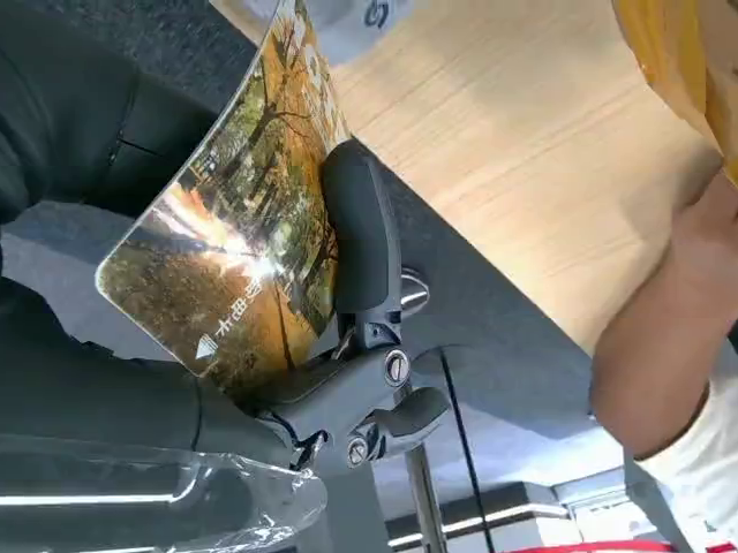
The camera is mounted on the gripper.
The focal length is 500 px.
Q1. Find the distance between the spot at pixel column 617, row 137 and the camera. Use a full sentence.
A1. Looking through the camera, the spot at pixel column 617, row 137 is about 11.2 in away.

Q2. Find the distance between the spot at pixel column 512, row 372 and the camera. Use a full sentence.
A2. Looking through the camera, the spot at pixel column 512, row 372 is about 102.3 in away.

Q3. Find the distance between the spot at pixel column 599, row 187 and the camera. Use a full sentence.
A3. Looking through the camera, the spot at pixel column 599, row 187 is about 12.4 in away.

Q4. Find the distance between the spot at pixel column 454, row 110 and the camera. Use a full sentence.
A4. Looking through the camera, the spot at pixel column 454, row 110 is about 9.9 in away.

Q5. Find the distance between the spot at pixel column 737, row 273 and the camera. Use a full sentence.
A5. Looking through the camera, the spot at pixel column 737, row 273 is about 12.6 in away.

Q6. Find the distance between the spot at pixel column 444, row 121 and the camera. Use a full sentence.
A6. Looking through the camera, the spot at pixel column 444, row 121 is about 10.0 in away.

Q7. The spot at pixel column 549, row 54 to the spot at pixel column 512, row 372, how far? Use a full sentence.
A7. From the spot at pixel column 549, row 54 to the spot at pixel column 512, row 372 it is 99.3 in.

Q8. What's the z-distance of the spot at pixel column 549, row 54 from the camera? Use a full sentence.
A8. The distance between the lens and the spot at pixel column 549, row 54 is 9.3 in.

